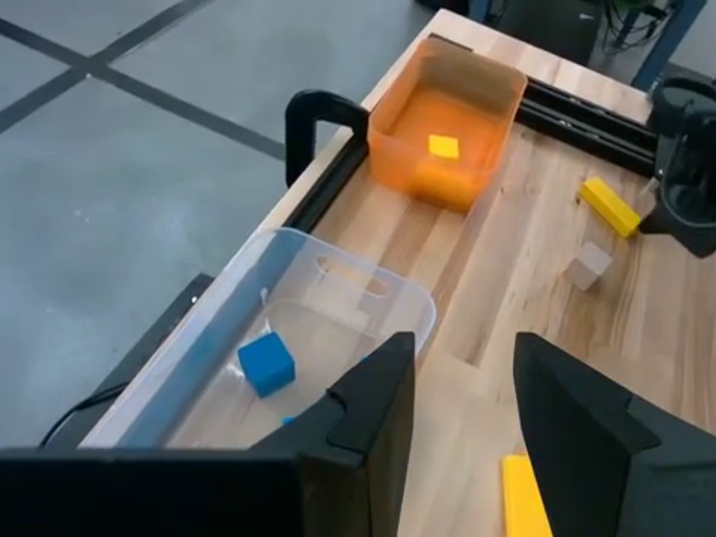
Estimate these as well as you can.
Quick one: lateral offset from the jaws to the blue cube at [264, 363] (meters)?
left: 0.122
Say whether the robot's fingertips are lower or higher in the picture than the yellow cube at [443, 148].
lower
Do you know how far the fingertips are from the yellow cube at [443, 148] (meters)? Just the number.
0.413
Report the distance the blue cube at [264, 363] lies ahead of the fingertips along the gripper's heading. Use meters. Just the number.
0.192
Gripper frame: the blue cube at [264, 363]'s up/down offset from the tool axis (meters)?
down: 0.115
